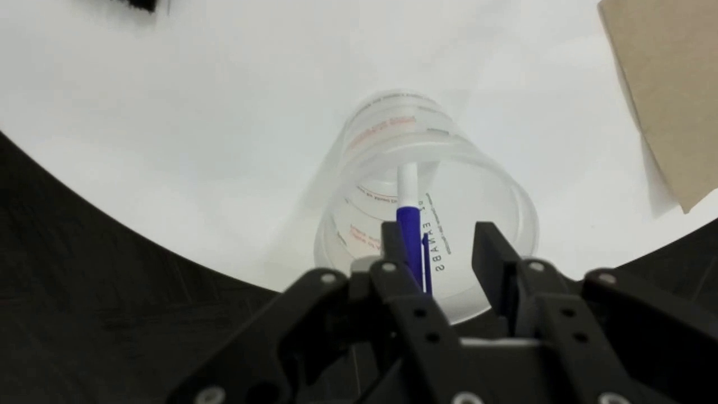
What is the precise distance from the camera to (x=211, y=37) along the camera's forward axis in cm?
21.8

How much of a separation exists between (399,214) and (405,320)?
0.097 metres

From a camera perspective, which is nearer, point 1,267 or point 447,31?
point 447,31

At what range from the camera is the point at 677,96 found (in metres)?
0.248

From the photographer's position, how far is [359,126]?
0.218 m

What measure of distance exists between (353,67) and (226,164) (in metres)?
0.100

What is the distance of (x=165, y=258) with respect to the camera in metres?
1.203

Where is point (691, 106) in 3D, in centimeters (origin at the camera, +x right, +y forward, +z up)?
(20.1, 25.2, 5.9)

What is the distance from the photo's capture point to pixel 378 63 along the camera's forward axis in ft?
0.753

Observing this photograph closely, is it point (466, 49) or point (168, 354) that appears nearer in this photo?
point (466, 49)

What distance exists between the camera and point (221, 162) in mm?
258

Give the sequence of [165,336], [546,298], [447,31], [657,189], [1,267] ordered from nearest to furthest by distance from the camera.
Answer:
[546,298], [447,31], [657,189], [1,267], [165,336]

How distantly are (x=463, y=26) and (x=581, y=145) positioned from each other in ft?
0.372

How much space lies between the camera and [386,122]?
19.3 cm

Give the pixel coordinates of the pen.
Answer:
(409, 235)

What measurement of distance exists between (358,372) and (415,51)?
1.501 metres

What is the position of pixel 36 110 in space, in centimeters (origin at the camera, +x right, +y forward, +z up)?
(-18.5, 23.4, 5.3)

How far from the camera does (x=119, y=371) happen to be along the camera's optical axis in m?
1.472

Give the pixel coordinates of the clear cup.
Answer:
(525, 216)
